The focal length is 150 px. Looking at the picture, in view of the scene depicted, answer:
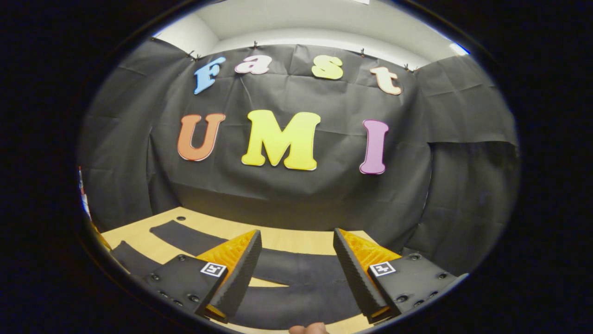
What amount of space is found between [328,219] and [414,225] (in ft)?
2.10

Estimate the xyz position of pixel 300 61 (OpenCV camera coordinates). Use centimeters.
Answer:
(1.9, -75.3, 67.2)

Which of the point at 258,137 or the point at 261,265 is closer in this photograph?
the point at 261,265

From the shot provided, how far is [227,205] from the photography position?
0.71 m

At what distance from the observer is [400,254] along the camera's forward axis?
725 millimetres

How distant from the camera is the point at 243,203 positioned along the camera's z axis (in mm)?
716

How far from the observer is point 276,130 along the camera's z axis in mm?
676

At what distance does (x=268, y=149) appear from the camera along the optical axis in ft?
2.23

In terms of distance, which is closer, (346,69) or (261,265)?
(261,265)

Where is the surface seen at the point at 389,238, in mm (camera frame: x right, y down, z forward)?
(588, 490, 719)

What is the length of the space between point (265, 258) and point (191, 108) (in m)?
0.93

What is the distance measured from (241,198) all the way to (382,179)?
0.77 m

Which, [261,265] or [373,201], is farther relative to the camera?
[373,201]

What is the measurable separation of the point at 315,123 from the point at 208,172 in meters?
0.61

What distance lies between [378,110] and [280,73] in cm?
60.6

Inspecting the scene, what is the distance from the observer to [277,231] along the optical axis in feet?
2.36

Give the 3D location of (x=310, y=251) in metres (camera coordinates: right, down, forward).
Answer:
(0.054, 0.387, 0.540)

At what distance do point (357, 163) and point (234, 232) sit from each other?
0.74 meters

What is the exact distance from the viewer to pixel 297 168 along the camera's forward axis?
2.258 ft

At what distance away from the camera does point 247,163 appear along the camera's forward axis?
0.69 meters

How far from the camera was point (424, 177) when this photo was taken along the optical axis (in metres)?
0.69
